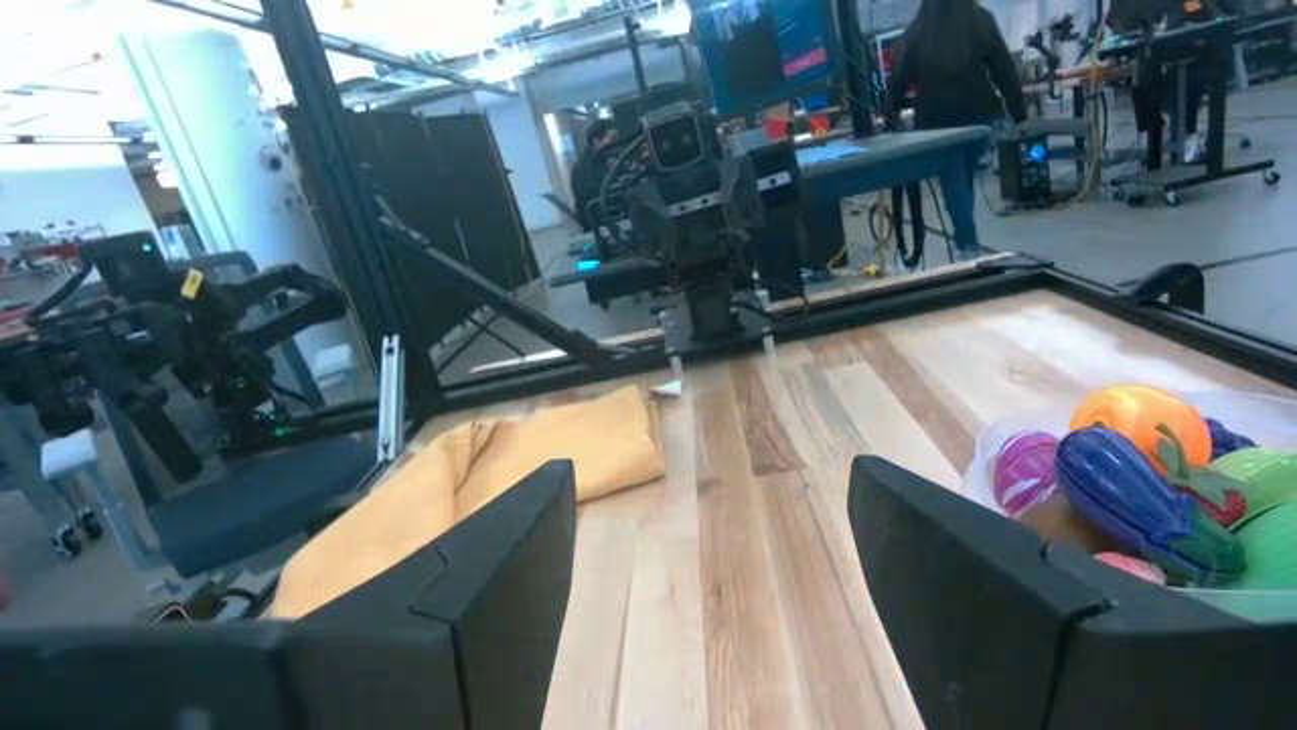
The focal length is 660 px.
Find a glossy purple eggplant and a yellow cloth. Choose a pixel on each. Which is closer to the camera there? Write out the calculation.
Glossy purple eggplant: pixel (1119, 493), depth ≈ 26.2 cm
Yellow cloth: pixel (600, 432), depth ≈ 59.0 cm
Compare the depths: 26.2 < 59.0
Closer to the camera: glossy purple eggplant
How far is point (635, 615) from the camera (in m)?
0.375
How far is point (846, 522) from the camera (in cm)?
41.2
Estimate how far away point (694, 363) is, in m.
0.762
